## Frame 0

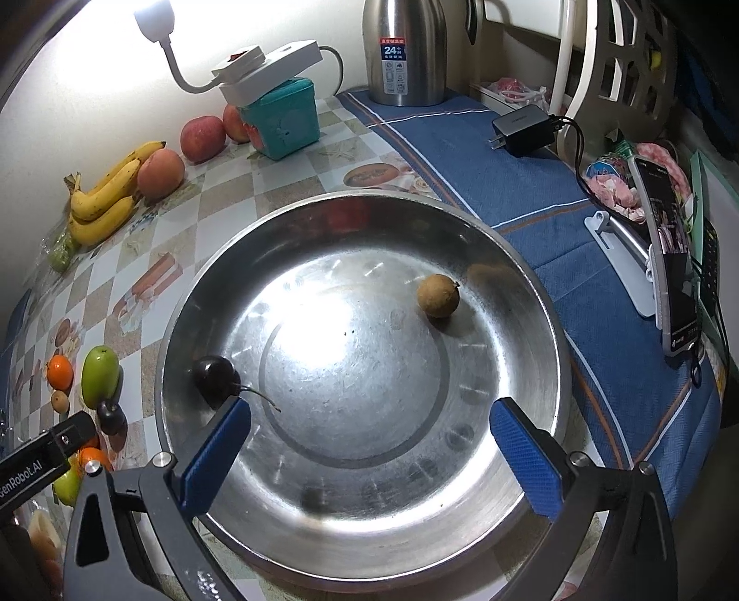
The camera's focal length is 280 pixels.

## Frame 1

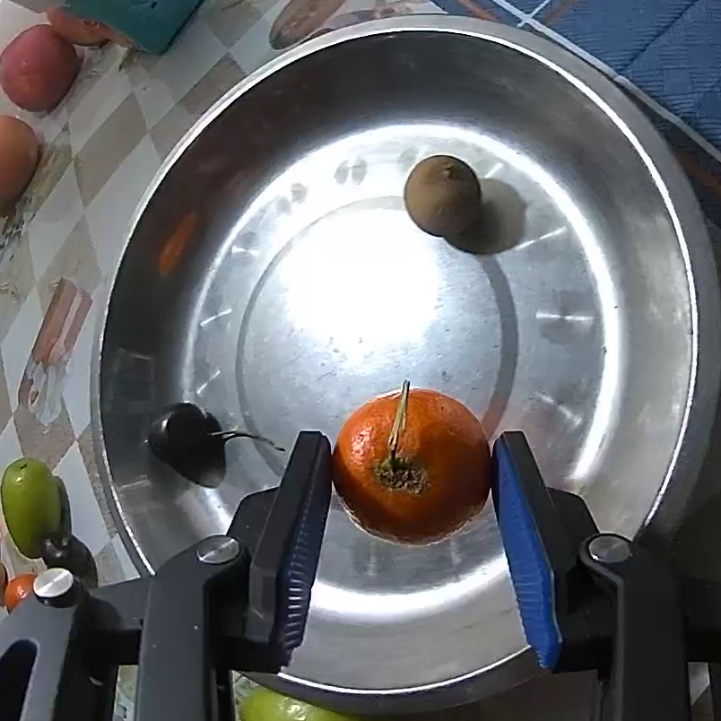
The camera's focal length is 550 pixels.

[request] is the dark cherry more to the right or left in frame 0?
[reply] Left.
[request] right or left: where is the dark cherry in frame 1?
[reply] Left.
